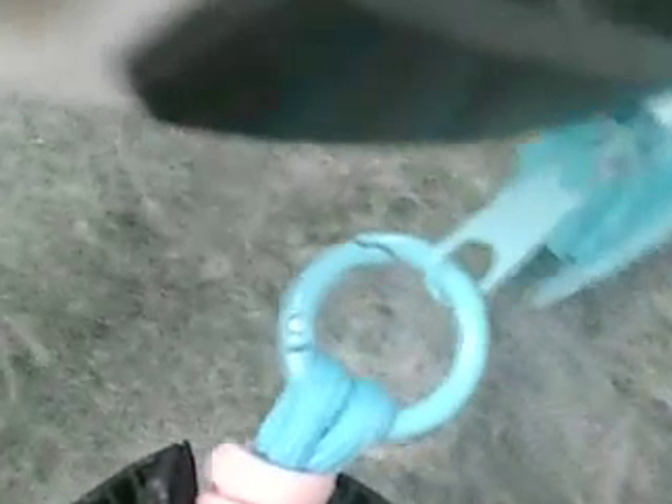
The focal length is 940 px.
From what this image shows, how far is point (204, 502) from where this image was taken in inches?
4.78

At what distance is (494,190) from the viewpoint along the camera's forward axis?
0.197m

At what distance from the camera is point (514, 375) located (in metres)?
0.196

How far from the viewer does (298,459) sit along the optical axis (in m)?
0.122

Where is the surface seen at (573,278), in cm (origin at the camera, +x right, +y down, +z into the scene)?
(4.9, 0.6, 19.8)

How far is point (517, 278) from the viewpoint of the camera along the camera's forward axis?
197 millimetres

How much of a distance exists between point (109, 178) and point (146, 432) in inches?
2.01

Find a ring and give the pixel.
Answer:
(383,334)

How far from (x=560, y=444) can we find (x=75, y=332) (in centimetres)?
10.3

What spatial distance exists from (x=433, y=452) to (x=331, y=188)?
0.058 metres

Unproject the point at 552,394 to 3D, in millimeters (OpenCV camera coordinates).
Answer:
(45, 30, 197)

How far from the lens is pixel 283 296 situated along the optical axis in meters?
0.190

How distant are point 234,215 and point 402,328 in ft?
0.136

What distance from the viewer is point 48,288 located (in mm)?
184

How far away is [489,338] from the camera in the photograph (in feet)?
0.640
